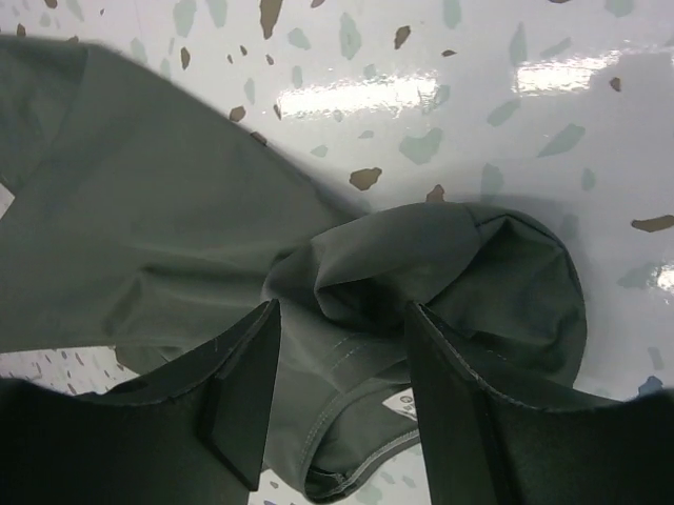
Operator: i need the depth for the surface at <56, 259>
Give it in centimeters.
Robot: I'd say 35.8 centimeters.
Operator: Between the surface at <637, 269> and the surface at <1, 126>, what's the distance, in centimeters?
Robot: ~50.7 centimeters
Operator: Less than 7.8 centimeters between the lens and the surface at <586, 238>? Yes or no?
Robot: no
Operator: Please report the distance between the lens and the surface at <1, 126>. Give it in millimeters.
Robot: 384 millimeters.
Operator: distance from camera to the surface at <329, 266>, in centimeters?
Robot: Looks like 17.2 centimeters.
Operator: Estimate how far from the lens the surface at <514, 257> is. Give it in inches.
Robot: About 6.6 inches.
